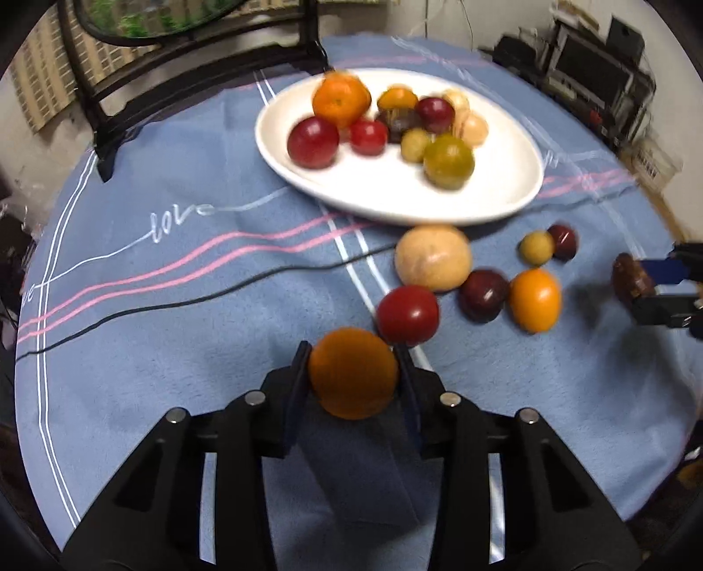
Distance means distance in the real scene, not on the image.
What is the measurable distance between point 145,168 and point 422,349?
0.319 meters

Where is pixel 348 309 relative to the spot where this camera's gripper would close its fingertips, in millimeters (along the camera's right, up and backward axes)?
(-1, 17, -18)

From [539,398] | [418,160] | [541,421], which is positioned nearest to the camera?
[541,421]

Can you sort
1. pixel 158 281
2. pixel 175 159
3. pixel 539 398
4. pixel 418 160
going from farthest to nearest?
pixel 175 159
pixel 418 160
pixel 158 281
pixel 539 398

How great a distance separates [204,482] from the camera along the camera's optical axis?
0.097 metres

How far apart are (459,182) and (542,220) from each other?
90mm

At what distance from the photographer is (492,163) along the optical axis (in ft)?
0.690

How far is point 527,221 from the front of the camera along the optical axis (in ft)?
0.606

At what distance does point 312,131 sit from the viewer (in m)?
0.168

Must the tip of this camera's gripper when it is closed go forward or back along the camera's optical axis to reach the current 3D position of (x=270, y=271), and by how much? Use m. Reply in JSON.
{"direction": "forward", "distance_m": 0.024}

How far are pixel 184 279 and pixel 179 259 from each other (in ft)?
0.058

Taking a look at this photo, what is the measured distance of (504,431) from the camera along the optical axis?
0.213 feet

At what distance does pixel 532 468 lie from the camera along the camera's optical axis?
43 mm

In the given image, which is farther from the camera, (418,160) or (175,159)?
(175,159)

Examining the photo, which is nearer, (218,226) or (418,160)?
(218,226)

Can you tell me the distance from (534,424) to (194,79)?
1.546 feet

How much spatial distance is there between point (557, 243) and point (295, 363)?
197 millimetres

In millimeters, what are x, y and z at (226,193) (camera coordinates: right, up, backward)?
(-99, 68, -192)

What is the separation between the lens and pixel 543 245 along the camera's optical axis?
0.504 ft

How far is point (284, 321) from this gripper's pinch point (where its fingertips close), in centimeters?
4.0

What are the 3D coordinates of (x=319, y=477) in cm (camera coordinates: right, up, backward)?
(-1.5, -9.7, -10.4)

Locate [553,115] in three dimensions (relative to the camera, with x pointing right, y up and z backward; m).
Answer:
(0.341, 0.275, -0.293)

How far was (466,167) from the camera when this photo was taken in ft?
0.540

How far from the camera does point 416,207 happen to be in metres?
0.178

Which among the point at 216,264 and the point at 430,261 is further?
the point at 216,264

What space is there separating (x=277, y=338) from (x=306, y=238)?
6.7 cm

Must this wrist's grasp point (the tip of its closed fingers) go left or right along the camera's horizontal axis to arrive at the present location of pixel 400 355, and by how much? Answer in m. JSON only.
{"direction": "right", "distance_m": 0.021}
